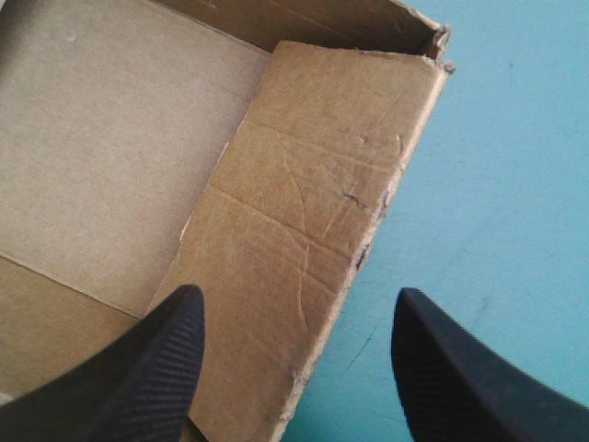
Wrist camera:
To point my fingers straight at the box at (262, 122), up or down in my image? up
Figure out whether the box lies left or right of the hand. left
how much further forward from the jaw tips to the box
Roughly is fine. 13 cm
